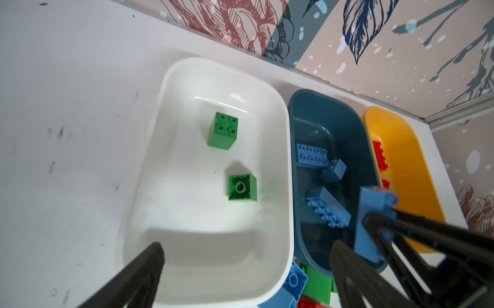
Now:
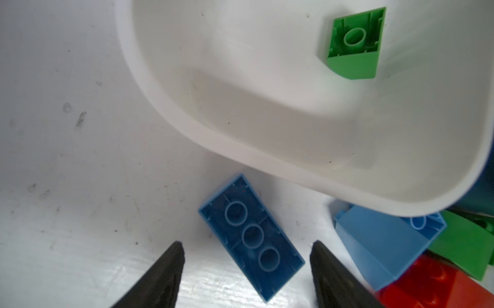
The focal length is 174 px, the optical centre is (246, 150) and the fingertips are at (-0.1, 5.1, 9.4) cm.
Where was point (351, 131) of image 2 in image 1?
[251, 234]
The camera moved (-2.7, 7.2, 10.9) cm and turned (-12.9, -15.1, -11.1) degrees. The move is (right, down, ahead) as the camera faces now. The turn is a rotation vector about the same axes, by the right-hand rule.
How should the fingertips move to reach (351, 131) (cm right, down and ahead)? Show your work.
Match in image 1: (251, 234)
Lens distortion: small
Corrected for the turn = (251, 234) rotated by (12.9, 15.1, 11.1) degrees = (284, 195)
Parallax in x = 284 − 351 = -67 px
Pixels from centre = 284 − 246 = 38 px
Depth = (focal length × move right − pixels from centre × move ahead) ÷ parallax = (174 × (-2.7) − 38 × 10.9) ÷ (-67) = (-469.8 − 414.2) ÷ (-67) = -884 ÷ (-67) = 13.2 cm
Right of the camera = (x − centre x) × depth ÷ focal length = (351 − 246) × 13.2 ÷ 174 = 8.0 cm
Down from the camera = (y − centre y) × depth ÷ focal length = (131 − 150) × 13.2 ÷ 174 = -1.4 cm
From the fingertips = (right, down, depth) − fingertips = (8.0, -1.4, 13.2) − (-0.1, 5.1, 9.4) = (8.1, -6.5, 3.8) cm
Between the fingers? no
